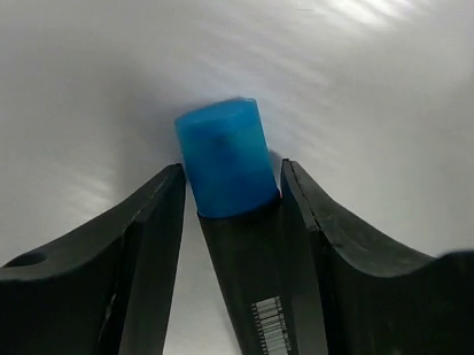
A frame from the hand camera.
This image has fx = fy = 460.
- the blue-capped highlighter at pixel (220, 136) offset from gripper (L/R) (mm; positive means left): 3
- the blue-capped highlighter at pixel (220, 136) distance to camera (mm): 133
